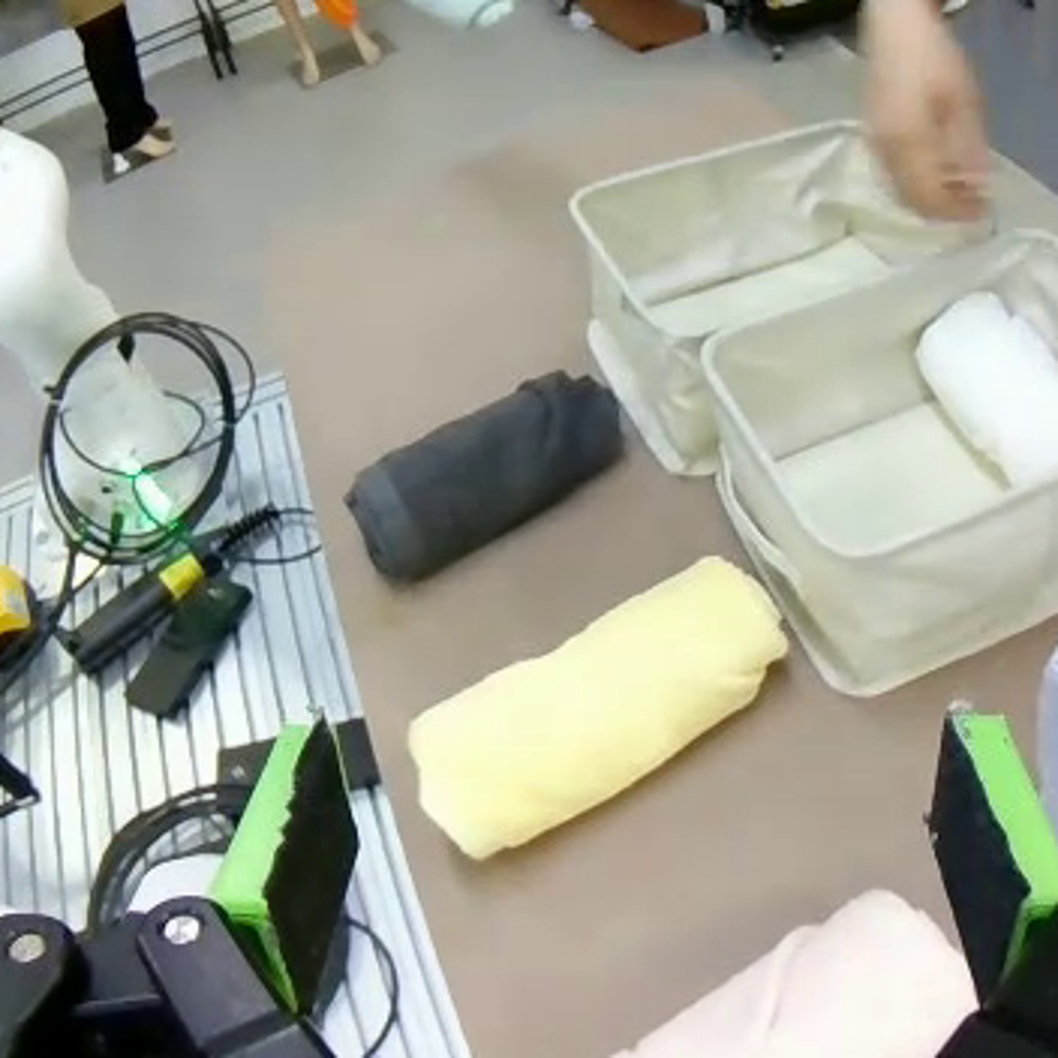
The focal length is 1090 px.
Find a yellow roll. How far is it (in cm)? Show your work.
Location: (563, 728)
Opposite edges: (425, 804), (776, 613)
Apparent size = √((776 - 425)² + (804 - 613)²) = 400 px
True size ≈ 23.4 cm
Distance from the camera = focal length · true size / apparent size = 1090 · 23.4 / 400 = 63.8 cm
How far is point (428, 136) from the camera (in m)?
3.176
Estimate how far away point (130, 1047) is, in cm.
8.9
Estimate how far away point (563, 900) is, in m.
0.587
